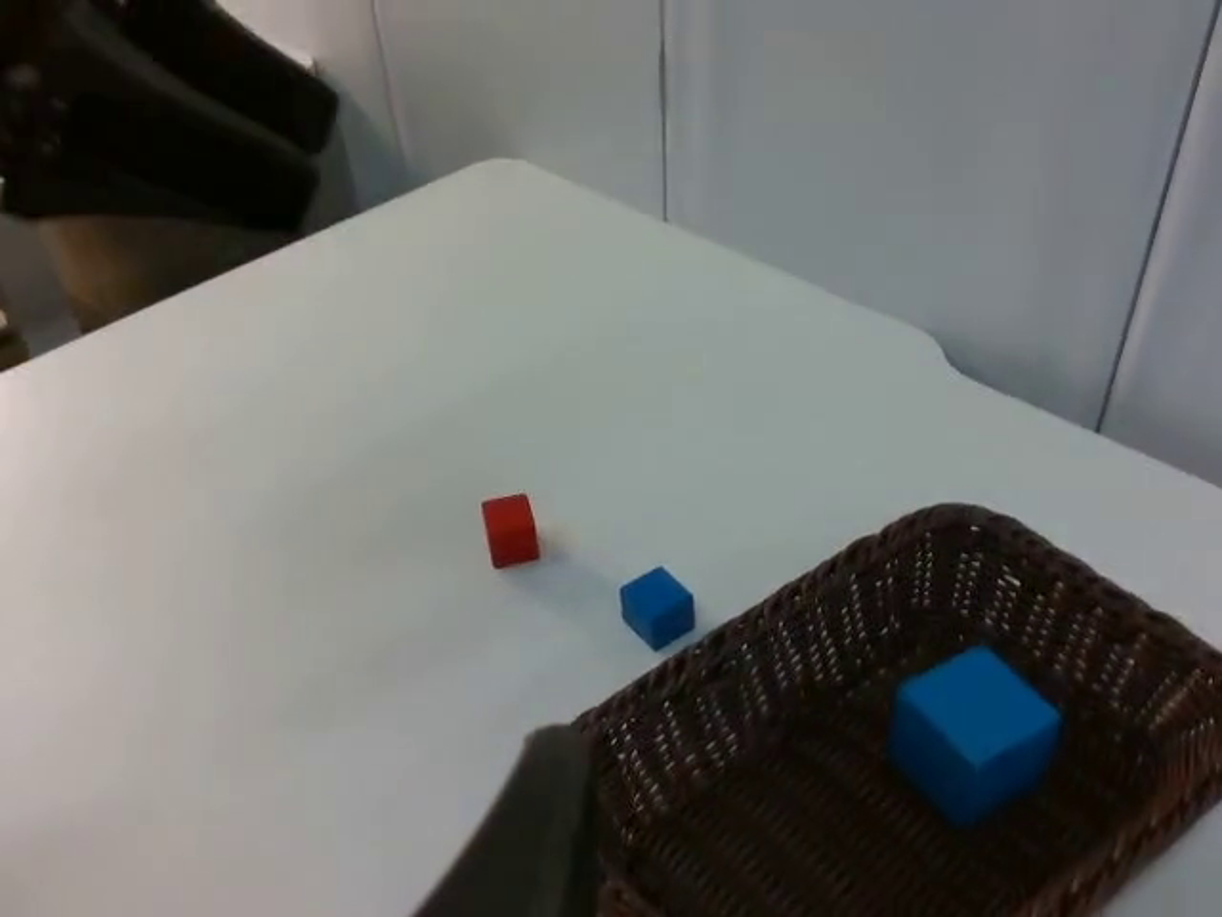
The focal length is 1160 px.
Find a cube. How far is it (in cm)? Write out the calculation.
Location: (974, 730)
Endpoints: (915, 676), (1027, 788)
Size in the image = sqrt((1027 - 915)^2 + (788 - 676)^2) = 158 px
Physical size ≈ 7.1 cm
Depth = focal length * physical size / size in the image = 1160 * 7.1 / 158 = 52.1 cm
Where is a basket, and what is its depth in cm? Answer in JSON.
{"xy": [764, 640], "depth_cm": 55.5}
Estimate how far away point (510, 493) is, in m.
0.743
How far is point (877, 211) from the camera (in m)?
0.837
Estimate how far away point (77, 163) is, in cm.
30.2
